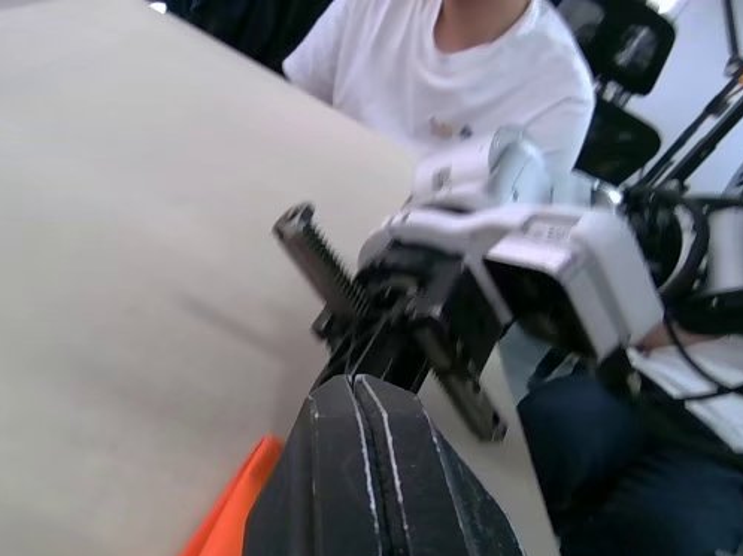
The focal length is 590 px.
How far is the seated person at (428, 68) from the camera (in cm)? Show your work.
Actual span ~ 46.0 cm
Edge pixels: (293, 52), (594, 89)
Span in pixels = sqrt((594 - 293)**2 + (89 - 52)**2) = 303 px
Distance from the camera = focal length * actual span / span in pixels = 590 * 46.0 / 303 = 89.6 cm
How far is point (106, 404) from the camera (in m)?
0.18
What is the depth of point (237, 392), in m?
0.21
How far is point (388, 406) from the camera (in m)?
0.08
